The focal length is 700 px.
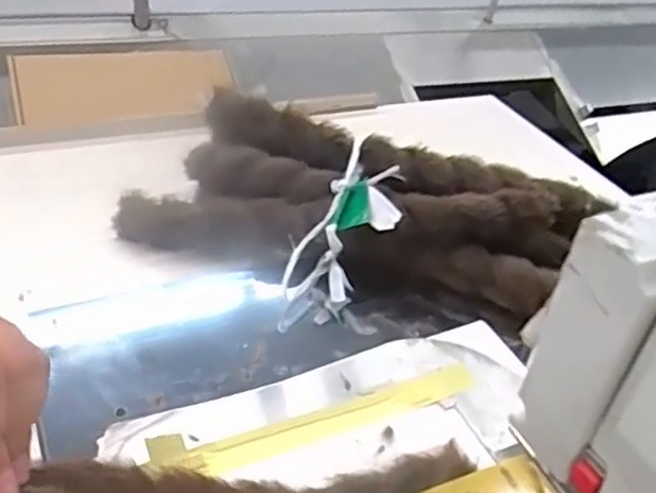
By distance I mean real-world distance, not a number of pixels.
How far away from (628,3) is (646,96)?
279mm

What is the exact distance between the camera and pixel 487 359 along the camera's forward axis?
581 millimetres

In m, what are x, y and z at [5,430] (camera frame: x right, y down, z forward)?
(-0.115, 0.066, 0.248)

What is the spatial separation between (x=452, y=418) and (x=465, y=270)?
0.158m

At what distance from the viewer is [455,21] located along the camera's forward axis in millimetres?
1435

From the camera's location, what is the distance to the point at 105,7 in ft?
3.758

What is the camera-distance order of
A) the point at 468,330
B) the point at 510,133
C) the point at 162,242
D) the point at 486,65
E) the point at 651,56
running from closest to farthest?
the point at 468,330
the point at 162,242
the point at 510,133
the point at 486,65
the point at 651,56

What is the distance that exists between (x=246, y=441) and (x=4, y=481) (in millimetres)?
244

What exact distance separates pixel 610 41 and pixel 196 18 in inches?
35.48

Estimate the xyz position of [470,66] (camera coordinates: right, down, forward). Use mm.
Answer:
(284, -358, 1385)

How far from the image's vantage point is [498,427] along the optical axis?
20.13 inches

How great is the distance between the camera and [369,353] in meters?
0.554

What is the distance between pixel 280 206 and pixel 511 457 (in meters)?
0.294

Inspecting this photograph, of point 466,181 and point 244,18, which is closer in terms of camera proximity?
point 466,181

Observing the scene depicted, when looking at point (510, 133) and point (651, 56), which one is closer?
point (510, 133)

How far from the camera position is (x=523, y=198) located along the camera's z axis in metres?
0.614

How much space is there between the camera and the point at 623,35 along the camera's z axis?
155.5 cm

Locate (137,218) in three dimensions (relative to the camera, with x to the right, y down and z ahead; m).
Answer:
(-0.182, -0.027, 0.666)

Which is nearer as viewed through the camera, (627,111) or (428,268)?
(428,268)

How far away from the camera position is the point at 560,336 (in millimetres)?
313

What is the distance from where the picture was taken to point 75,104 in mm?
1053

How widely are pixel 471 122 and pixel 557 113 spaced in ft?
1.769

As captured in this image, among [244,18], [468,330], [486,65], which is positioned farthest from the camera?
[486,65]
